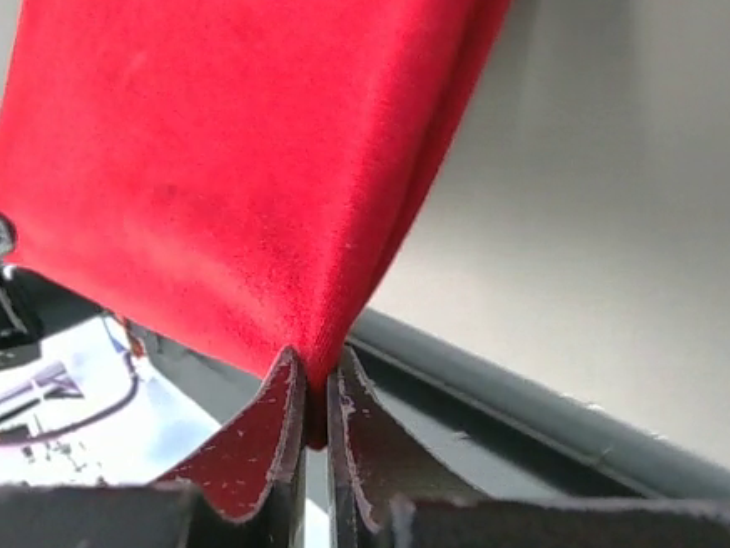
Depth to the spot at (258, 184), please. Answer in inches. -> 7.7
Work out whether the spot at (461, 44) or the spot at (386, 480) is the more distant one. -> spot at (461, 44)
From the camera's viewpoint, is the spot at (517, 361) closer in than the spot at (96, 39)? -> Yep
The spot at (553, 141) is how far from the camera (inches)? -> 6.9
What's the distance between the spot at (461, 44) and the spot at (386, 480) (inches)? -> 4.4
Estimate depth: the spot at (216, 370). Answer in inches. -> 16.7
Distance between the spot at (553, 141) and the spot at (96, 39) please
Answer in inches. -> 7.4
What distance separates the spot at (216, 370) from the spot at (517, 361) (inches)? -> 10.0
